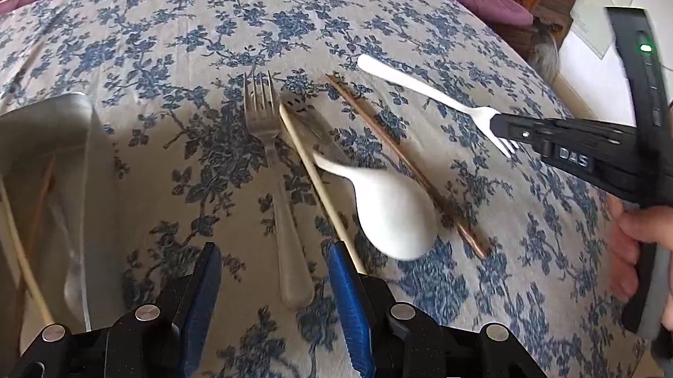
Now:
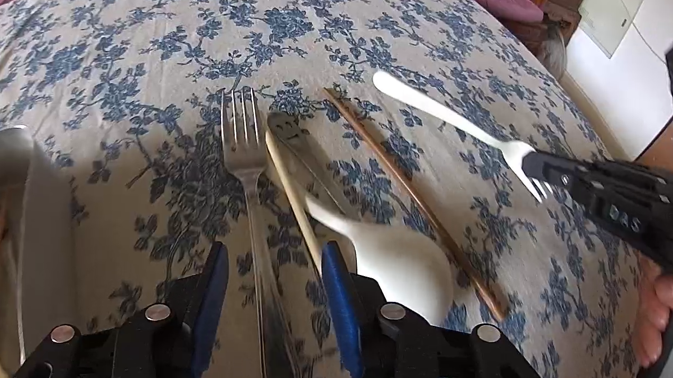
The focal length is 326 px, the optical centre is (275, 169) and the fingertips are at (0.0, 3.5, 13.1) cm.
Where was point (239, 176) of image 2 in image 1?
[259, 138]
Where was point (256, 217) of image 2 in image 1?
[274, 168]
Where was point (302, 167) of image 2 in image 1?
[309, 132]
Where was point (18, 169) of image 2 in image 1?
[71, 131]
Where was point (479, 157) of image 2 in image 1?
[458, 130]
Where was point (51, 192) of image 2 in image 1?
[103, 147]
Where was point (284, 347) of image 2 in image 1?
[299, 269]
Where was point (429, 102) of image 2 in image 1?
[414, 83]
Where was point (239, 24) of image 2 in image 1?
[252, 24]
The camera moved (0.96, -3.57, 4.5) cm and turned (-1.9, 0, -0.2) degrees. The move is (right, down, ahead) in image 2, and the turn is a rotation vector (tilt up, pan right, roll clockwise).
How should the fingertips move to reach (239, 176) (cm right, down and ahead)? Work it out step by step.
In image 1: (259, 138)
Lens distortion: small
Corrected for the turn = (259, 138) rotated by (1.9, 0, 0.2) degrees = (259, 127)
Shift in y = 127 - 176 = -49 px
Pixels from centre = 127 - 169 = -42 px
Depth = (focal length · move down - pixels from centre · move ahead) / shift = (326 · (-3.57) - (-42) · 4.5) / (-49) = (-1163.82 - (-189)) / (-49) = -974.82 / (-49) = 19.9 cm
Right of the camera = (x - centre x) · depth / focal length = (239 - 275) · 19.9 / 326 = -2.2 cm
Down from the camera = (y - centre y) · depth / focal length = (176 - 169) · 19.9 / 326 = 0.4 cm
Offset = (right, down, depth) - fingertips = (-2.2, 0.4, 19.9) - (0.0, 3.5, 13.1) = (-2.2, -3.1, 6.8) cm
Between the fingers? no
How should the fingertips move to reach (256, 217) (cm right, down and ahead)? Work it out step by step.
In image 1: (274, 168)
Lens distortion: small
Corrected for the turn = (274, 168) rotated by (1.9, 0, 0.2) degrees = (274, 157)
Shift in y = 157 - 217 = -60 px
Pixels from centre = 157 - 169 = -12 px
Depth = (focal length · move down - pixels from centre · move ahead) / shift = (326 · (-3.57) - (-12) · 4.5) / (-60) = (-1163.82 - (-54)) / (-60) = -1109.82 / (-60) = 18.5 cm
Right of the camera = (x - centre x) · depth / focal length = (256 - 275) · 18.5 / 326 = -1.1 cm
Down from the camera = (y - centre y) · depth / focal length = (217 - 169) · 18.5 / 326 = 2.7 cm
Offset = (right, down, depth) - fingertips = (-1.1, 2.7, 18.5) - (0.0, 3.5, 13.1) = (-1.1, -0.8, 5.4) cm
Between the fingers? no
